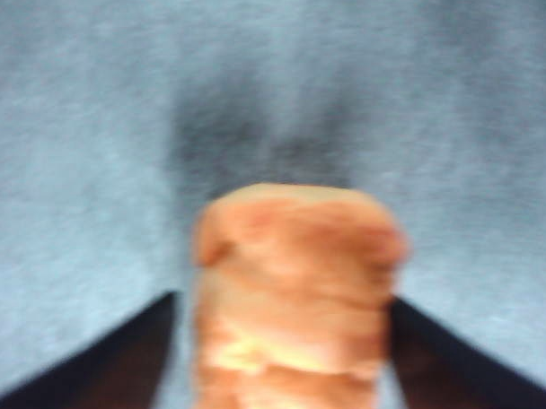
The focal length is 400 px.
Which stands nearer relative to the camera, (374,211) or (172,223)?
(374,211)

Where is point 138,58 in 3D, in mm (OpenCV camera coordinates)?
(-41, -44, 124)

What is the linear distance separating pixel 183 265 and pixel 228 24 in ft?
0.261

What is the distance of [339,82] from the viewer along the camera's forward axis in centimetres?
12.3

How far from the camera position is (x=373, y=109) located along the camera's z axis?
0.408 ft

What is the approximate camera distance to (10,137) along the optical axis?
133 millimetres

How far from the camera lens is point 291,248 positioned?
106mm

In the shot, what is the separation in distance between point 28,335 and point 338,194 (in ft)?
0.414

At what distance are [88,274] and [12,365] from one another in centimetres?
5.2

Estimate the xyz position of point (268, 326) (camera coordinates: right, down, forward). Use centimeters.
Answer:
(-0.1, 3.2, 10.5)

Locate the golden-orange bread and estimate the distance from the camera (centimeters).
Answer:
[293,297], 10.4 centimeters

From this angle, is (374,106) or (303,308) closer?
(303,308)

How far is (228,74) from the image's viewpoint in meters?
0.124

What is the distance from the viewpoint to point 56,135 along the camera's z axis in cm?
13.2

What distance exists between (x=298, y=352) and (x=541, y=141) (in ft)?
0.320

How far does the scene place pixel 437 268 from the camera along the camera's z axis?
13.6 centimetres

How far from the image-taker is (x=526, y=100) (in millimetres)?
121

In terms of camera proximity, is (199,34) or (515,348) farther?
(515,348)
